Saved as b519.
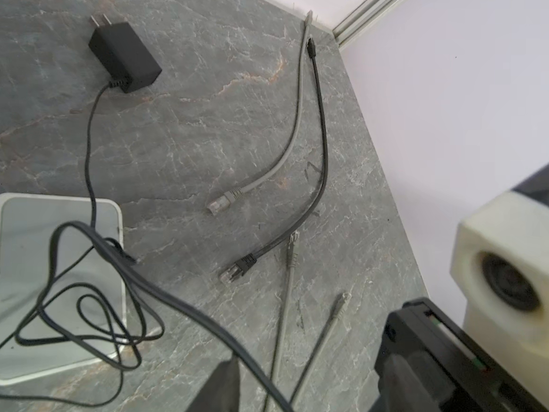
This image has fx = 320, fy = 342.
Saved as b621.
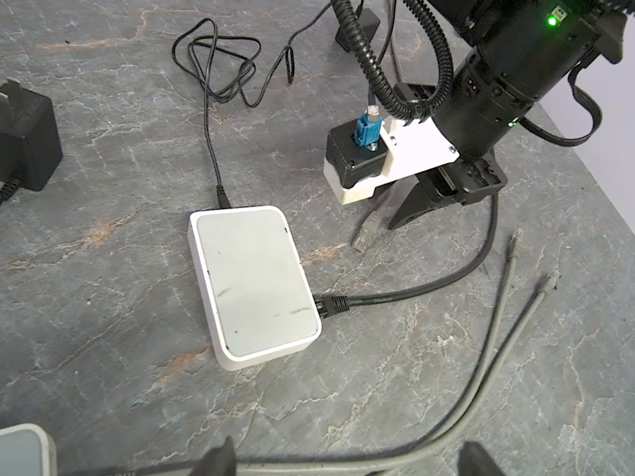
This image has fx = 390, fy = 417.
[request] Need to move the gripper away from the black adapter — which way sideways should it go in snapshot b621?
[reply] right
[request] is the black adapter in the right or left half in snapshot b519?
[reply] left
